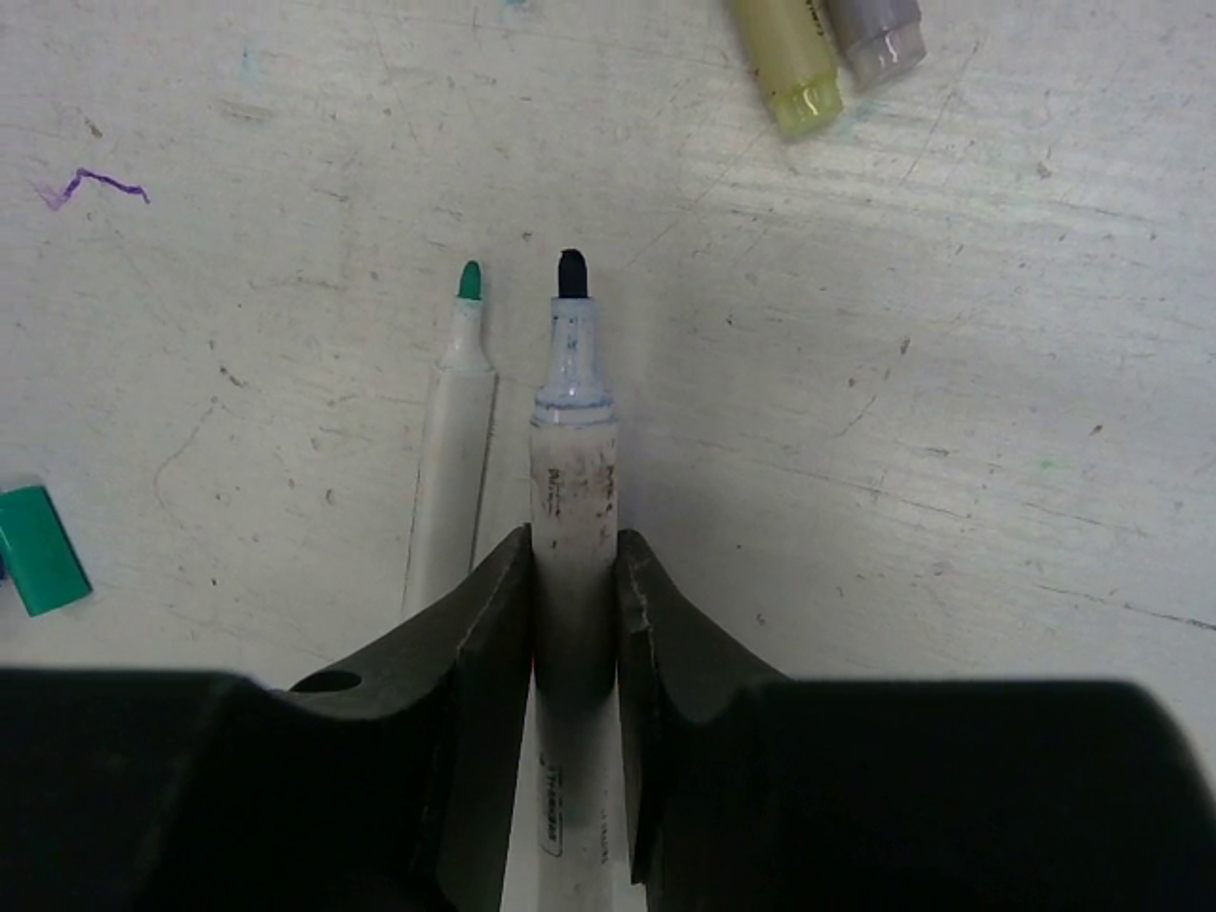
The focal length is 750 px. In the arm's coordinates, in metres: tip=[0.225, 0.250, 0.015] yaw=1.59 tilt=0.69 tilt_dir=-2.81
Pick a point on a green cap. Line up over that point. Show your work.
Green cap: at (44, 569)
Spot straight below the gripper: (577, 549)
Error right in the picture ≈ -0.133 m
Error up in the picture ≈ -0.016 m
Picture right, in the arm's axes = (cos(yaw), sin(yaw)) = (cos(1.59), sin(1.59)) = (-0.019, 1.000)
Picture up, in the arm's axes = (-sin(yaw), cos(yaw)) = (-1.000, -0.019)
Move = error right · picture right + error up · picture up = -0.133 · (-0.019, 1.000) + (-0.016) · (-1.000, -0.019) = (0.019, -0.133) m
New position = tip + move = (0.225, 0.250) + (0.019, -0.133) = (0.244, 0.117) m
Distance to move = √(0.019² + (-0.133)²) = 0.134 m
Already lined up (within 0.02 m)? 0.134 ≥ 0.02, so no
